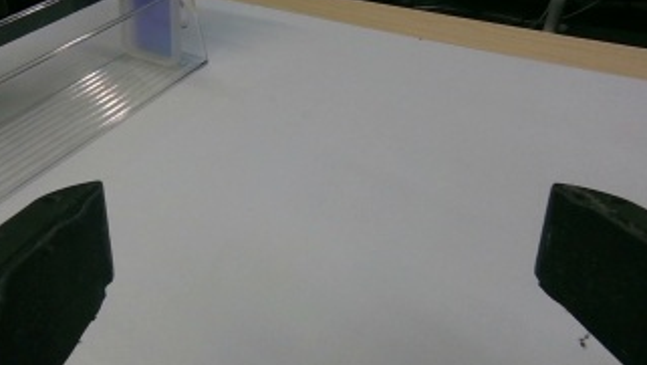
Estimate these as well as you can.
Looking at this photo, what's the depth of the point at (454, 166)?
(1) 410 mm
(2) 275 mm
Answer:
2
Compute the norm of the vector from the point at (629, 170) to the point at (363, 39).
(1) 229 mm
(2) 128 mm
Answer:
1
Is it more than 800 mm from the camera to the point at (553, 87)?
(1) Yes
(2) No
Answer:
2
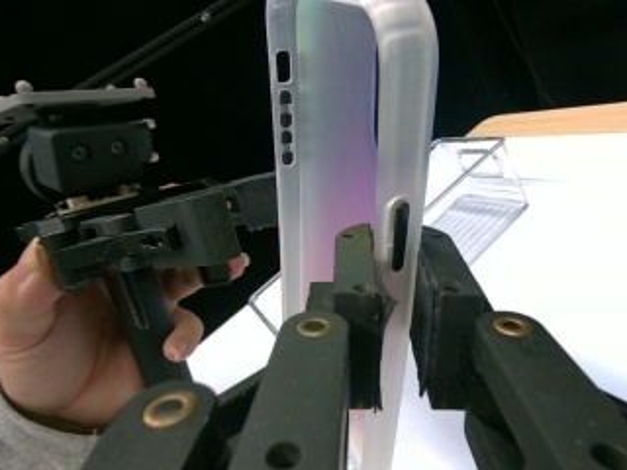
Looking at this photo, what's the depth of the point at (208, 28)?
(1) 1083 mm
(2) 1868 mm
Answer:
1
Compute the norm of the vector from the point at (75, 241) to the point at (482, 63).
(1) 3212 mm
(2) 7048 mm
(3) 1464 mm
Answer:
3
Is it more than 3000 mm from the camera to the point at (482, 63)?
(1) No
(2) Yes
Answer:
1
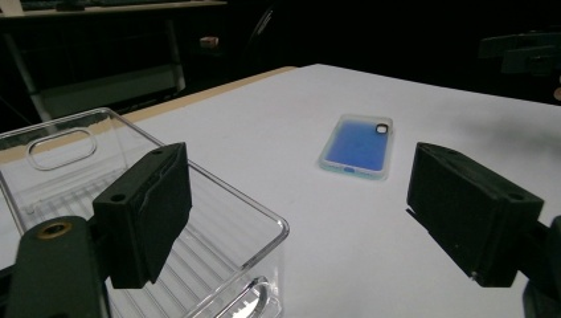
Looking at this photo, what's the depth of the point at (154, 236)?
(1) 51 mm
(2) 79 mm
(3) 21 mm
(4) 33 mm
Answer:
2
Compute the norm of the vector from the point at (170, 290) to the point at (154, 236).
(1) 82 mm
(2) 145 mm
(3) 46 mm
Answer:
2
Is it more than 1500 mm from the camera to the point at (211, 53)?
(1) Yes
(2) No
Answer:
1
